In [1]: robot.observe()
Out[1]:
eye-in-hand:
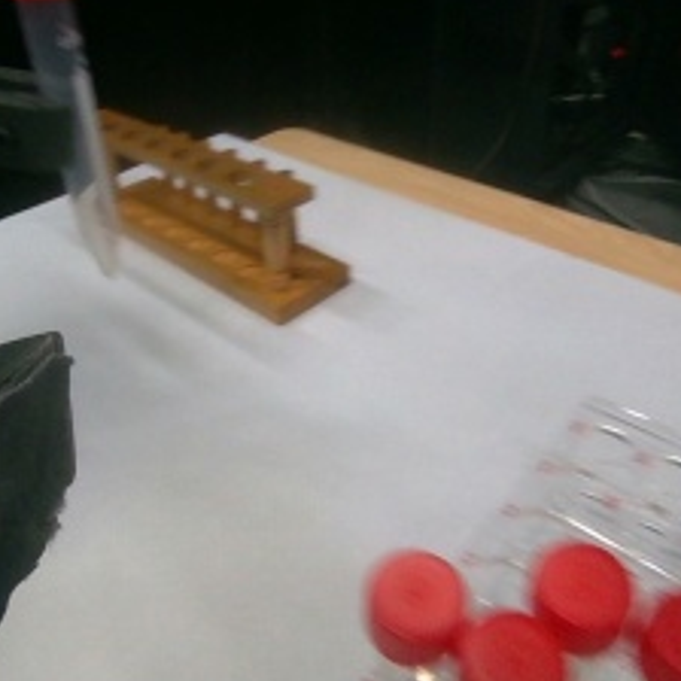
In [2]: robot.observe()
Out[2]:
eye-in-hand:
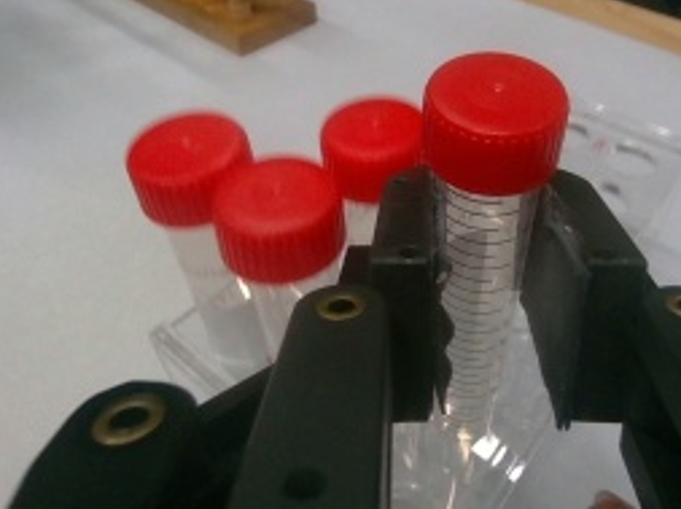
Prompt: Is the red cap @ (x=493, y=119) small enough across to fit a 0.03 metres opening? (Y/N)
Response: Y.

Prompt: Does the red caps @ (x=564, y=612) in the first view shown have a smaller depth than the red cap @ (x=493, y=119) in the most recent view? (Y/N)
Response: N.

